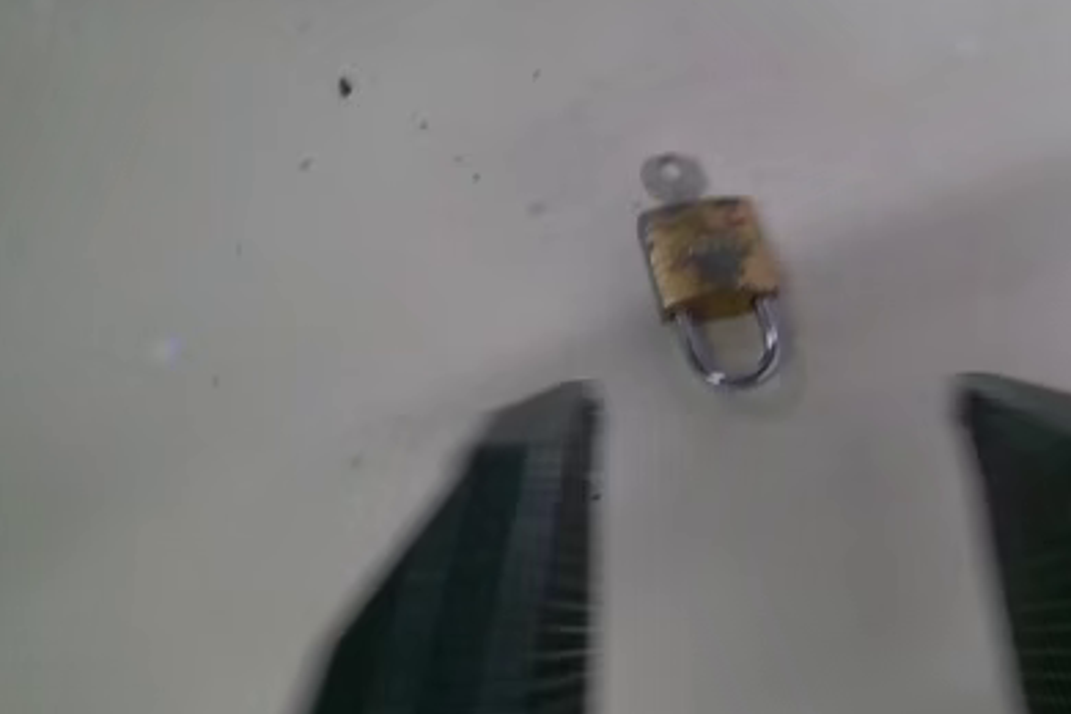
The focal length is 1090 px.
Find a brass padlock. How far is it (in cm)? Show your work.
Location: (712, 267)
Edge pixels: (661, 307), (778, 275)
Size in the image = √((778 - 661)² + (307 - 275)²) = 121 px
True size ≈ 2.4 cm
Depth = focal length × true size / size in the image = 1090 × 2.4 / 121 = 21.6 cm
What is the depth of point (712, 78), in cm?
24.6
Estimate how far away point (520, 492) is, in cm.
7.6
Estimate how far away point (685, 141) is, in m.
0.238
